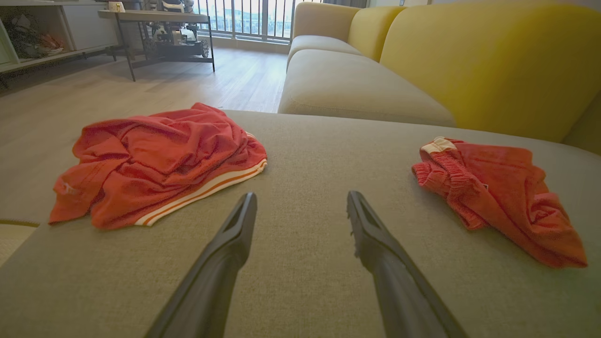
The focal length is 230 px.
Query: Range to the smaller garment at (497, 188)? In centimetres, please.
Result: 22.0 centimetres
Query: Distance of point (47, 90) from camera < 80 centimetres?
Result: no
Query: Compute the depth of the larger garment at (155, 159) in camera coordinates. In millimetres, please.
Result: 240 millimetres
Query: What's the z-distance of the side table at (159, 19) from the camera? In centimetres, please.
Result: 151.4 centimetres
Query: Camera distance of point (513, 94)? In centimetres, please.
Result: 59.8 centimetres
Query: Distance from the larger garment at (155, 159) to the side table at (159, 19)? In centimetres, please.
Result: 178.5 centimetres
